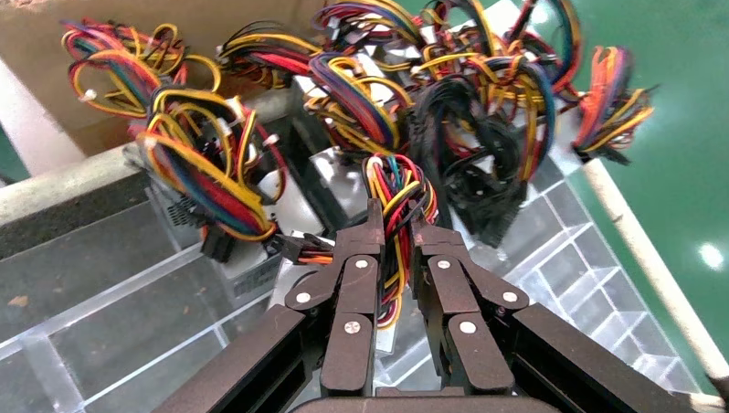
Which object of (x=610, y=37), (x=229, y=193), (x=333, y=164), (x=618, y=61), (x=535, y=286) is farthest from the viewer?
(x=610, y=37)

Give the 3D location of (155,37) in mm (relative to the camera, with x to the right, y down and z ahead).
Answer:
(-160, -130, 306)

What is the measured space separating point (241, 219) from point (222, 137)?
2.49 inches

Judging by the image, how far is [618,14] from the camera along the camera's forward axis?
5.191 feet

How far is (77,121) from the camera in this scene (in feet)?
1.163

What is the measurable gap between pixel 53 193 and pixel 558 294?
566 mm

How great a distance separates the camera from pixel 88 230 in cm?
38.0

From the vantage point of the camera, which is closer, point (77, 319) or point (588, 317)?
point (77, 319)

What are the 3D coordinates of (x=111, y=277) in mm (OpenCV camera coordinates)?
(-239, 67, 376)

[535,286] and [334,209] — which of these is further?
[535,286]

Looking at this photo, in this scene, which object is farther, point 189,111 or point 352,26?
point 352,26

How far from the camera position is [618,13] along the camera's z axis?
1.584 metres

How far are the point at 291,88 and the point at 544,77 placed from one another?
21.5 cm

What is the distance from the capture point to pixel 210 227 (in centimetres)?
27.2

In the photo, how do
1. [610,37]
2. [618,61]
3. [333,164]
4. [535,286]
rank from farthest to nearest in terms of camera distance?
1. [610,37]
2. [535,286]
3. [618,61]
4. [333,164]

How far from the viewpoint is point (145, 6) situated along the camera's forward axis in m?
0.296

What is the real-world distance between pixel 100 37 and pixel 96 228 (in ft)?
0.684

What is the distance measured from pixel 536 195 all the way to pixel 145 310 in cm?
40.3

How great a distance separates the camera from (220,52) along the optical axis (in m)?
0.328

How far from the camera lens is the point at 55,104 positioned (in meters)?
0.329

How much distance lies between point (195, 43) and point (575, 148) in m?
0.382

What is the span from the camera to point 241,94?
39.3 centimetres

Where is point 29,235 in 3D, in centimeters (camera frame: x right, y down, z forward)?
(-30.7, 2.6, 36.4)
